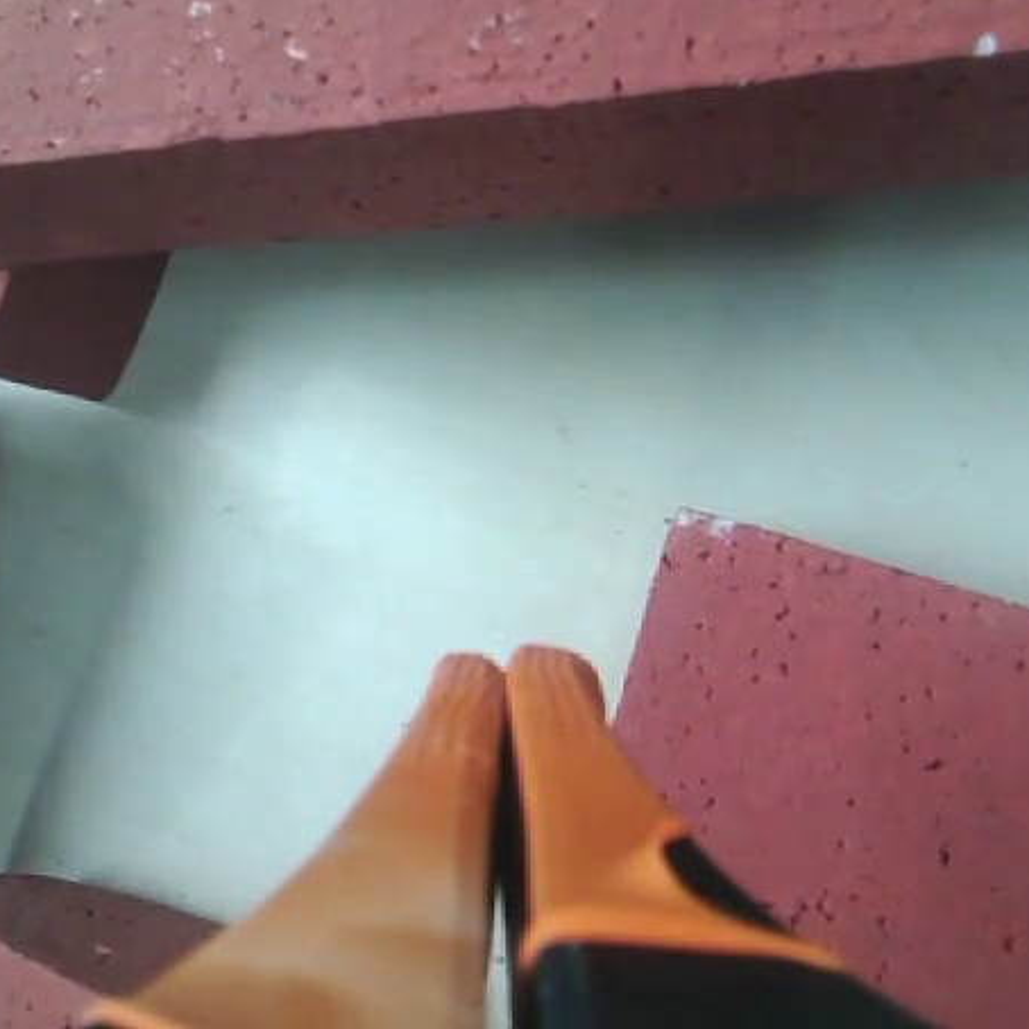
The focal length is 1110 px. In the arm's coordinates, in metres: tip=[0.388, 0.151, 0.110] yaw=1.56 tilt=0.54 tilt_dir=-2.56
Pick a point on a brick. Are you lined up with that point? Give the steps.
Brick: at (980, 789)
Where the gripper would land: (644, 657)
Error right in the picture ≈ 0.053 m
Error up in the picture ≈ -0.018 m
Picture right, in the arm's axes = (cos(yaw), sin(yaw)) = (cos(1.56), sin(1.56)) = (0.011, 1.000)
Picture up, in the arm's axes = (-sin(yaw), cos(yaw)) = (-1.000, 0.011)
Move = error right × picture right + error up × picture up = 0.053 × (0.011, 1.000) + (-0.018) × (-1.000, 0.011) = (0.019, 0.053) m
New position = tip + move = (0.388, 0.151) + (0.019, 0.053) = (0.407, 0.204) m
Distance to move = √(0.019² + 0.053²) = 0.056 m
Lined up (within 0.02 m)? 0.056 ≥ 0.02, so no
